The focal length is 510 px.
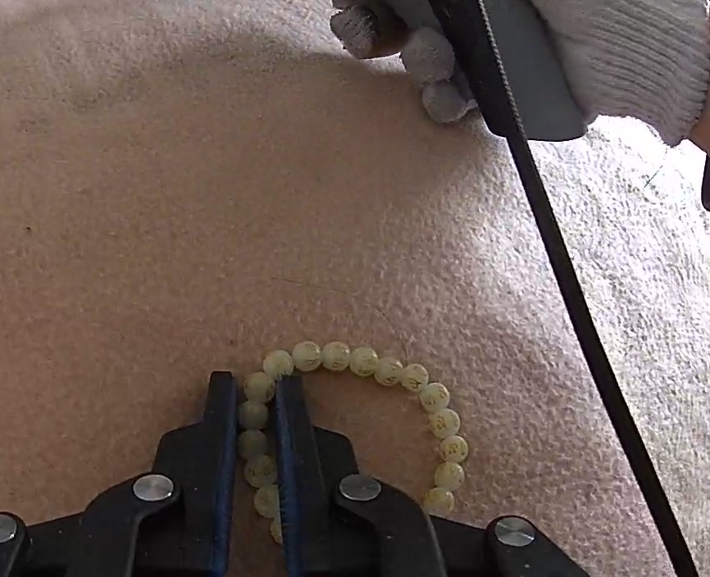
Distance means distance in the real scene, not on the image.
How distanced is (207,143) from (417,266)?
82 mm

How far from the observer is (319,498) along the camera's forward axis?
82mm

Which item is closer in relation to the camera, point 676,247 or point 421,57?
point 421,57

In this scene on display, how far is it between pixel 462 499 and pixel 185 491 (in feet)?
0.243

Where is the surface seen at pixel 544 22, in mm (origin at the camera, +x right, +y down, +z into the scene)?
(72, -92, 154)

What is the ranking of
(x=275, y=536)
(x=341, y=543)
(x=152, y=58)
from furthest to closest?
(x=152, y=58), (x=275, y=536), (x=341, y=543)

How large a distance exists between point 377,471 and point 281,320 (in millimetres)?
47

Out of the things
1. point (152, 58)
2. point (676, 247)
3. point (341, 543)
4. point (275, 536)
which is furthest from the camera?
point (676, 247)

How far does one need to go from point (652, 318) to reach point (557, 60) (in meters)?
0.109

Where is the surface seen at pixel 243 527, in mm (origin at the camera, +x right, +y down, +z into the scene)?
(-23, 54, 102)

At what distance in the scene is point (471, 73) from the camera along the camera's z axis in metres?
0.182

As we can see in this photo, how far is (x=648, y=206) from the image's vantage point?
23.4 cm

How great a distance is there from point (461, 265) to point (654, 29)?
10.9 centimetres

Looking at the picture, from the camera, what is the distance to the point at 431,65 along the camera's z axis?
18.6 cm

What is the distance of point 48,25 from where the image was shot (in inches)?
7.12

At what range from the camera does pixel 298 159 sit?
170mm

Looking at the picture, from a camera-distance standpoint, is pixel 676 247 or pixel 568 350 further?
pixel 676 247

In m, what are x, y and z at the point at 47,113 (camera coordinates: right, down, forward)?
(-0.109, -0.064, 0.150)

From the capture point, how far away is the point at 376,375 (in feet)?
0.432

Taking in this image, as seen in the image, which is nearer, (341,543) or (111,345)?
(341,543)

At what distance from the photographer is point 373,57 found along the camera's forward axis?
0.673 ft

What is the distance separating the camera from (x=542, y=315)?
0.542ft

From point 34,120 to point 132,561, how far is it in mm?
157
